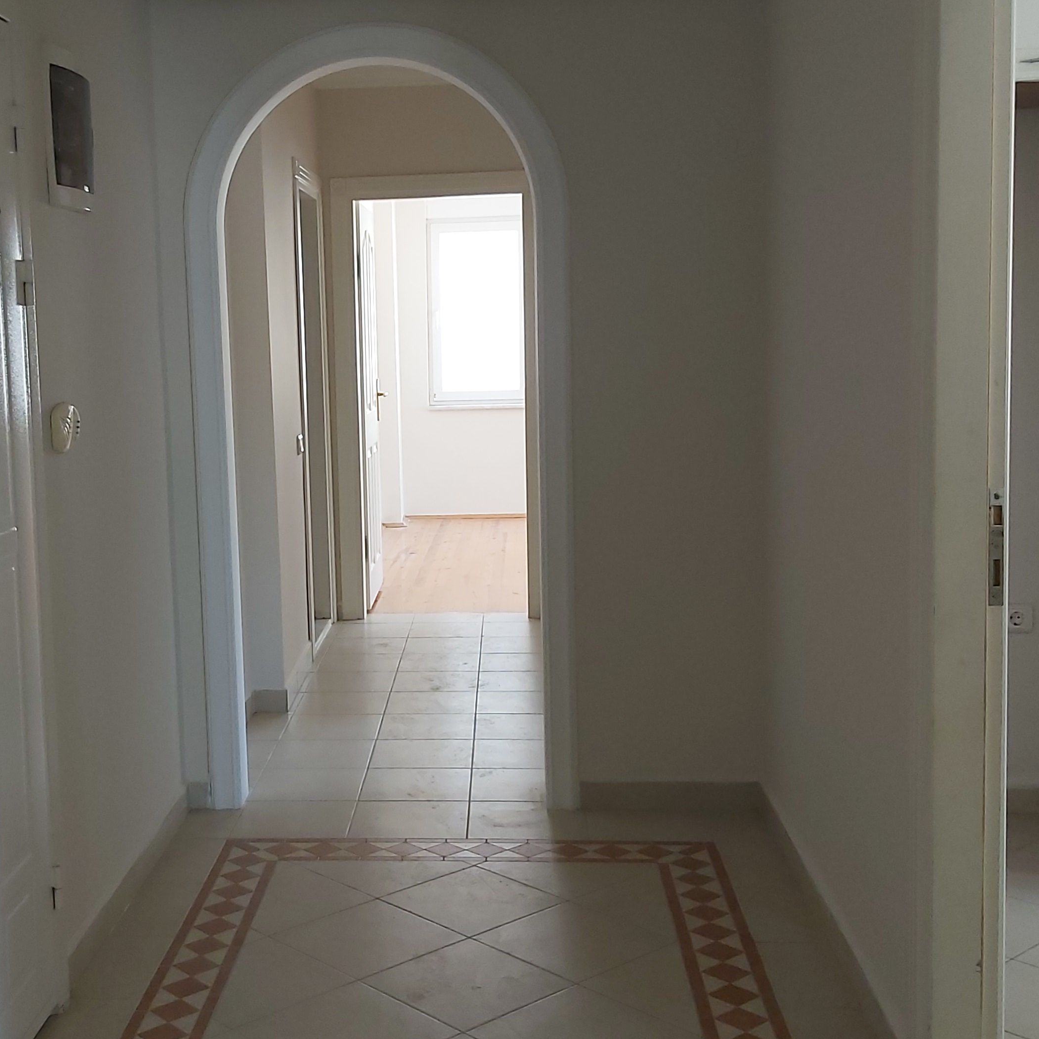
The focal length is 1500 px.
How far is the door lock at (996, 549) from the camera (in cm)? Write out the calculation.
Edge pixels: (996, 492), (996, 607)
Real span ≈ 19.4 cm
Apparent span = 607 − 492 = 115 px
Distance = focal length × real span / apparent span = 1500 × 19.4 / 115 = 253.0 cm
